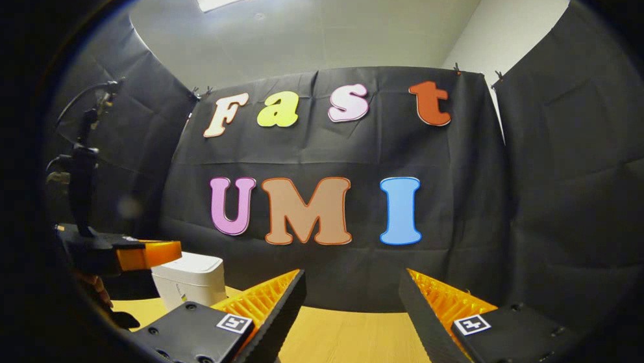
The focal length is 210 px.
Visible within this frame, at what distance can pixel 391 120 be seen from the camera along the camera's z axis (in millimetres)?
861

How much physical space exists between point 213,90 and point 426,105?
143.6cm

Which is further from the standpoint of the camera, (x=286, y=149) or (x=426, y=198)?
(x=286, y=149)

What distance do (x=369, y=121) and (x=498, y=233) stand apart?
778 millimetres

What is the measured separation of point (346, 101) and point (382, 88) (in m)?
0.19

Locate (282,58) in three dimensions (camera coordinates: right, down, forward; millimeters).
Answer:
(-497, -1576, 2040)

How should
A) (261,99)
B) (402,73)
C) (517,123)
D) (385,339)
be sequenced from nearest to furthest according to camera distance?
1. (385,339)
2. (517,123)
3. (402,73)
4. (261,99)

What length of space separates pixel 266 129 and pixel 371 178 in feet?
1.92

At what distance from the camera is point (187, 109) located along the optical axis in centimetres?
127.3

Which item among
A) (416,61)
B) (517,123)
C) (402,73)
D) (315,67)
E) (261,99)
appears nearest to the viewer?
(517,123)

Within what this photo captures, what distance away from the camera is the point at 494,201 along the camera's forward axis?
65.0 cm

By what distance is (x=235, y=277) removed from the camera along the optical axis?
866mm

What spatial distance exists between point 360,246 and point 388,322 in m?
0.36

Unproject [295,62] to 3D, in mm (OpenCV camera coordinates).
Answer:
(-356, -1540, 2084)

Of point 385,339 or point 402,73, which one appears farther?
point 402,73

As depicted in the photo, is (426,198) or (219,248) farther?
(219,248)

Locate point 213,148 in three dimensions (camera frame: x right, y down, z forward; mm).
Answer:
(-622, -217, 1092)

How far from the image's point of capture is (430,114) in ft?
2.72

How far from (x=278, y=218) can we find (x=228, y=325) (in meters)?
0.81

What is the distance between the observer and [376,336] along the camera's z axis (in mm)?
503

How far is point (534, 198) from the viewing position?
0.52 meters

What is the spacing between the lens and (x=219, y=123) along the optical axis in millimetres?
1153

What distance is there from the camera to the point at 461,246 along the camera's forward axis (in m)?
0.65
